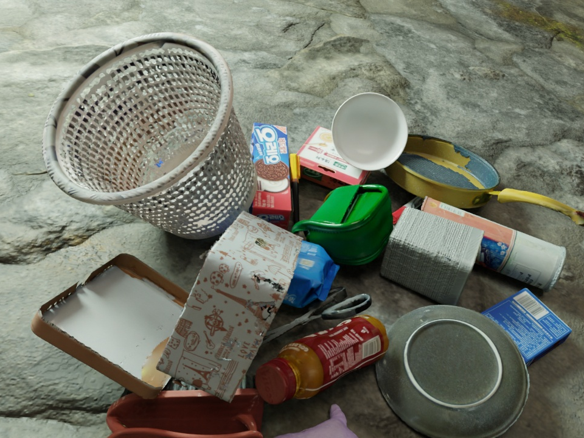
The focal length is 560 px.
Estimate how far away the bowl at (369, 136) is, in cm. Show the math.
Opposite edges: (369, 92), (369, 171)
Actual span parallel to the image plane ≈ 12.4 cm
Apparent span = 171 - 92 = 79 px
Distance from the camera = focal length * actual span / apparent span = 560 * 12.4 / 79 = 87.9 cm
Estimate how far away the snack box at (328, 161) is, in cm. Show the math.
Opposite edges: (314, 130), (363, 183)
Actual span parallel to the image plane ≈ 11.9 cm
Apparent span = sqrt((363 - 314)^2 + (183 - 130)^2) = 72 px
Distance from the camera = focal length * actual span / apparent span = 560 * 11.9 / 72 = 92.6 cm
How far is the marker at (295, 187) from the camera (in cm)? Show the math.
Opposite edges: (293, 153), (297, 221)
Actual span parallel to the image plane ≈ 10.1 cm
Apparent span = sqrt((297 - 293)^2 + (221 - 153)^2) = 68 px
Distance from the camera = focal length * actual span / apparent span = 560 * 10.1 / 68 = 83.2 cm
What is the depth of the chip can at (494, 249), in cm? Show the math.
Opposite edges: (420, 209), (564, 263)
Actual span parallel to the image plane ≈ 22.6 cm
Apparent span = sqrt((564 - 420)^2 + (263 - 209)^2) = 154 px
Distance from the camera = focal length * actual span / apparent span = 560 * 22.6 / 154 = 82.2 cm
